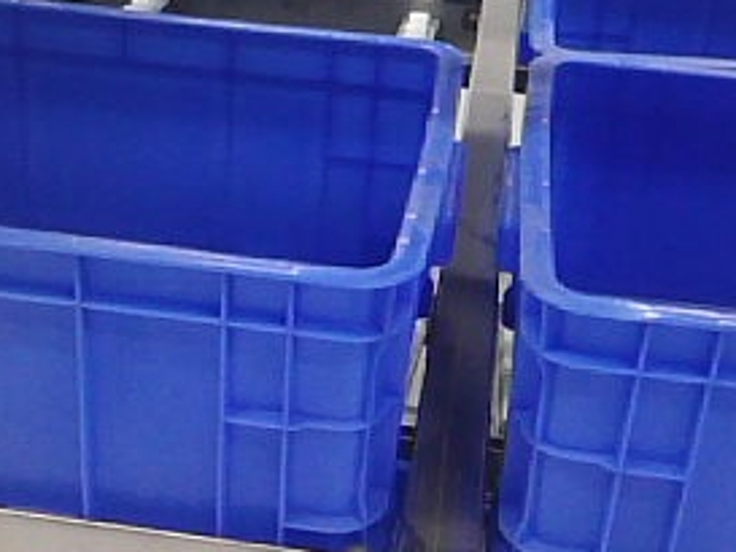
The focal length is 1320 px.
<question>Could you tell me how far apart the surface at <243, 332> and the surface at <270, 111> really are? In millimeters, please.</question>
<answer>Approximately 303 millimeters.</answer>
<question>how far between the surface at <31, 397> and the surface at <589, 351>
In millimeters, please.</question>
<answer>Roughly 248 millimeters.</answer>
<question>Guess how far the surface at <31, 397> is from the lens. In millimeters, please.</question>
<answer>Around 593 millimeters.</answer>
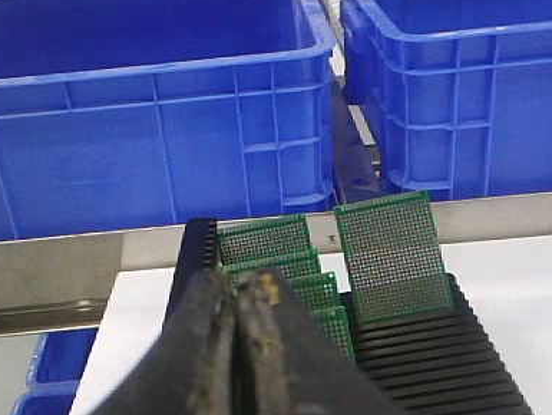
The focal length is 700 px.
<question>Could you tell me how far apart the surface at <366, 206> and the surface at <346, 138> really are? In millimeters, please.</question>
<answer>Approximately 282 millimeters.</answer>
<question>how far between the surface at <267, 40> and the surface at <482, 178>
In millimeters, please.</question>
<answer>Roughly 341 millimeters.</answer>
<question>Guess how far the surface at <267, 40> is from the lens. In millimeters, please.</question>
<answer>Around 832 millimeters.</answer>
